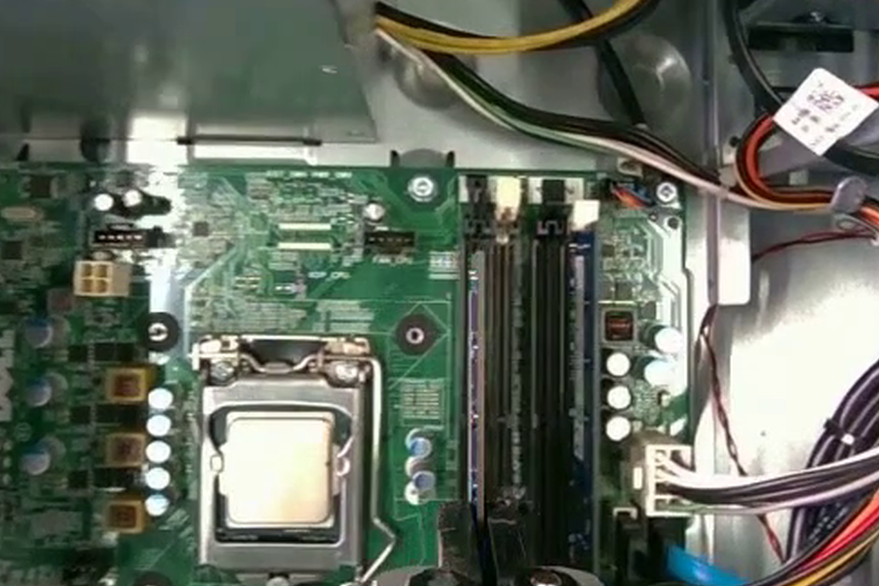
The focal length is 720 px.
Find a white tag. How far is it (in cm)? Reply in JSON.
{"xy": [827, 107], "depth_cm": 14.2}
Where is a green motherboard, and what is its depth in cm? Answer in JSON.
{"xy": [49, 371], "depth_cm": 20.8}
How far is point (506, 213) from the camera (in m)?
0.198
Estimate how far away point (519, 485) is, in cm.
20.5
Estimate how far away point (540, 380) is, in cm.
20.5
